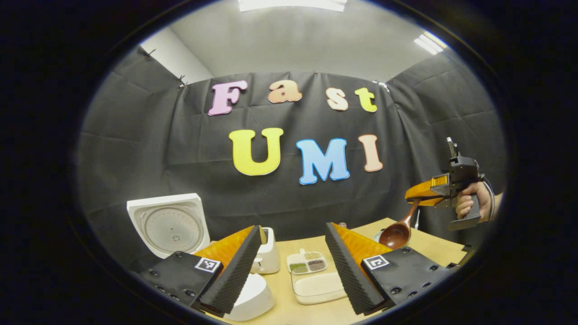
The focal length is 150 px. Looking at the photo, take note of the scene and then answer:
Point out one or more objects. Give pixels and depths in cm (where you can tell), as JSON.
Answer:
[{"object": "white rice cooker", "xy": [253, 295]}, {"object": "small white box", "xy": [266, 257], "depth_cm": 43.8}, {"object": "wooden spoon", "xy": [397, 232]}]

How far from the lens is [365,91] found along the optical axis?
0.998 metres

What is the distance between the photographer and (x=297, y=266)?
0.491 meters

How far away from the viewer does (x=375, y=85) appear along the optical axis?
98.3 cm

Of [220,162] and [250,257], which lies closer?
[250,257]

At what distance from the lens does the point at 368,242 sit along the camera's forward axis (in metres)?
0.090

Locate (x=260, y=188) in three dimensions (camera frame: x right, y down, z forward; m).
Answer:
(-0.183, 0.160, 0.878)

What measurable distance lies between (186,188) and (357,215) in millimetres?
1233

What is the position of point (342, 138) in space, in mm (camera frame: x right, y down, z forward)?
(381, -216, 961)

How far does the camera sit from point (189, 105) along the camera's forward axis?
83.4 cm

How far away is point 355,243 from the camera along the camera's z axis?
94 millimetres

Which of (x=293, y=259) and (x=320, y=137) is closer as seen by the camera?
(x=293, y=259)

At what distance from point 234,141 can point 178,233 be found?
709 millimetres

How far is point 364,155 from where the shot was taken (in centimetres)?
96.3

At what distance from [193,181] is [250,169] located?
41.7 cm

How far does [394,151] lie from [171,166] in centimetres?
170.7

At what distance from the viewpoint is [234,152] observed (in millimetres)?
870

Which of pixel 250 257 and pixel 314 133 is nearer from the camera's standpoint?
pixel 250 257
